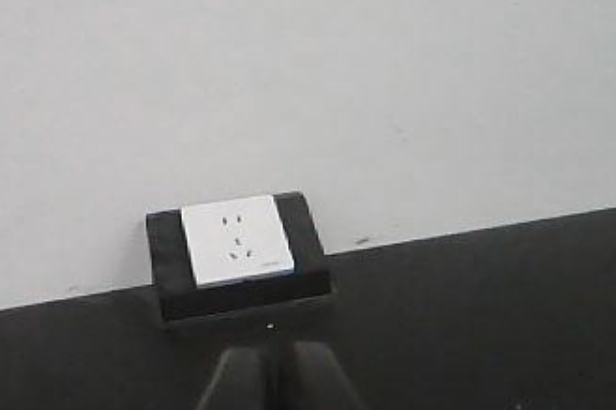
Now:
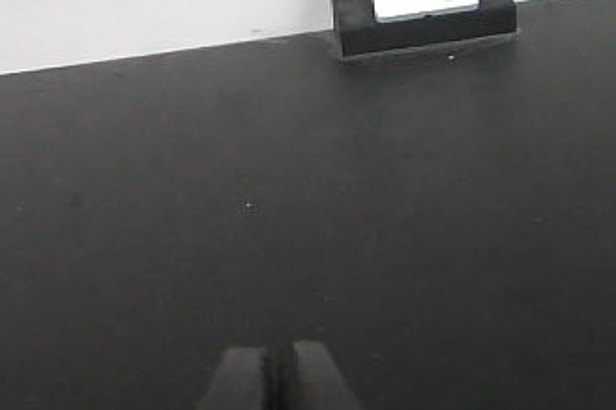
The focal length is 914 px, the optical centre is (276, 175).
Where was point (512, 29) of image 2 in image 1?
[327, 290]
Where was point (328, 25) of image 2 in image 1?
[148, 282]
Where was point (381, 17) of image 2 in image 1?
[200, 283]
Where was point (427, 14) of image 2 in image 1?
[246, 279]
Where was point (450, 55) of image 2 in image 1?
[269, 321]
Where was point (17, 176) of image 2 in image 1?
out of view
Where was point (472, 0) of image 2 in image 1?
[289, 264]
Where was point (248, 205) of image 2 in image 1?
out of view
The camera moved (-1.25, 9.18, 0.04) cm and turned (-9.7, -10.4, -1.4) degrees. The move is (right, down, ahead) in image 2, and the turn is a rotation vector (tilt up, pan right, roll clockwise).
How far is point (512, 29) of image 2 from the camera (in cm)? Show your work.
Match in image 1: (327, 290)
Lens distortion: small
Corrected for the turn = (327, 290) rotated by (9.7, 10.4, 1.4) degrees = (495, 139)
Shift in y = 139 − 29 = 110 px
Pixels from centre = 139 − 175 = -36 px
Depth = (focal length × move down − pixels from centre × move ahead) ÷ shift = (914 × 9.18 − (-36) × 0.04) ÷ 110 = (8390.52 − (-1.44)) ÷ 110 = 8391.96 ÷ 110 = 76.3 cm
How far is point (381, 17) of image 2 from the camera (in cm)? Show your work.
Match in image 1: (200, 283)
Lens distortion: small
Corrected for the turn = (200, 283) rotated by (9.7, 10.4, 1.4) degrees = (366, 128)
Shift in y = 128 − 17 = 111 px
Pixels from centre = 128 − 175 = -47 px
Depth = (focal length × move down − pixels from centre × move ahead) ÷ shift = (914 × 9.18 − (-47) × 0.04) ÷ 111 = (8390.52 − (-1.88)) ÷ 111 = 8392.4 ÷ 111 = 75.6 cm
